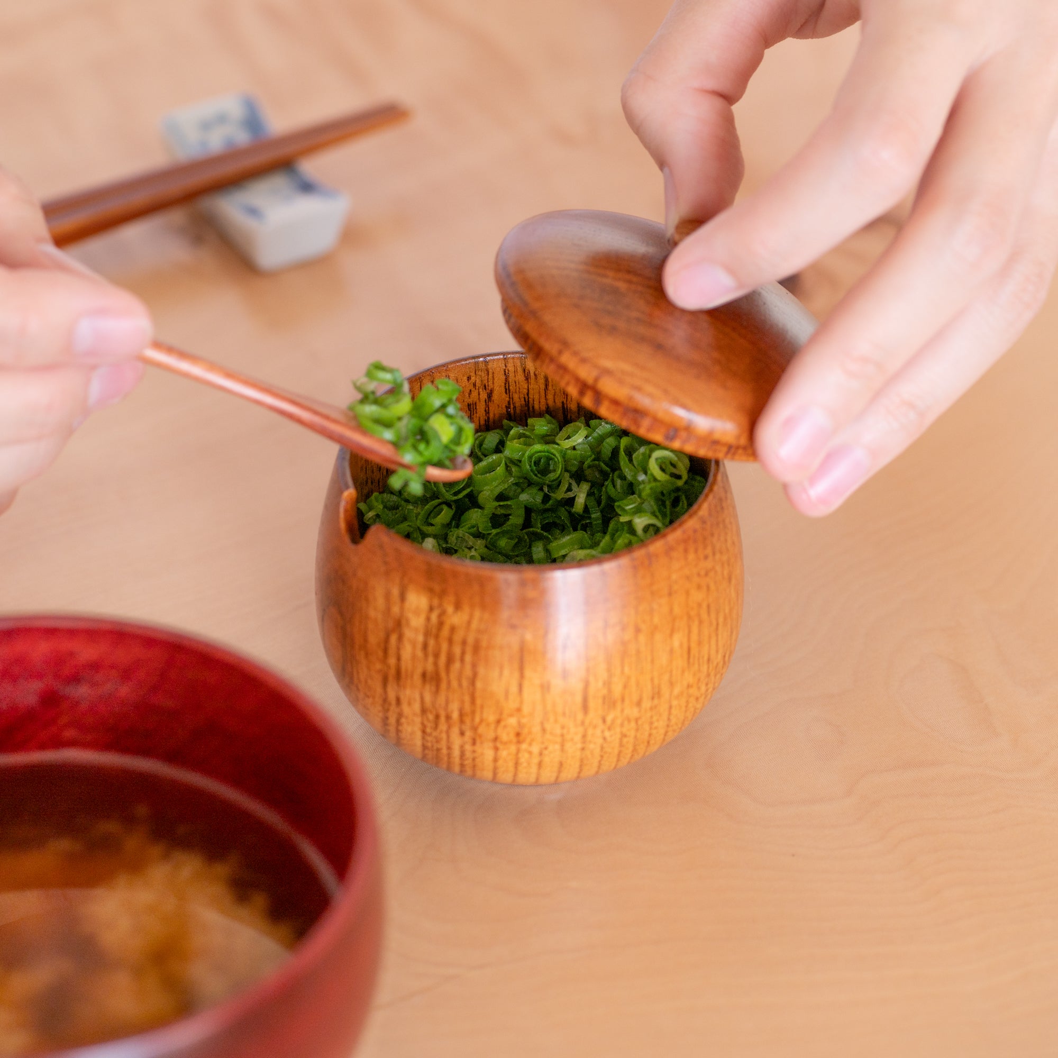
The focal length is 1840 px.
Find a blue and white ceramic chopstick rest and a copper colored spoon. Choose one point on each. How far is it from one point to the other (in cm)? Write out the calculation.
Blue and white ceramic chopstick rest: pixel (259, 201), depth ≈ 50.4 cm
Copper colored spoon: pixel (292, 408), depth ≈ 31.4 cm
Gap across the image ≈ 7.7 cm
Depth gap = 50.4 − 31.4 = 19.0 cm
Straight-line distance = √(gap across the image² + depth gap²) = √(7.7² + 19.0²) = 20.5 cm
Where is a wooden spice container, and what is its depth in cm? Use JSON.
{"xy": [562, 618], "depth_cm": 31.0}
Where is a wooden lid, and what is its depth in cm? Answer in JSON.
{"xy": [642, 333], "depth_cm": 31.3}
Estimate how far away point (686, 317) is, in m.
0.32
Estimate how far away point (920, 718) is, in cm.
36.0
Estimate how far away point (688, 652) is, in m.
0.32
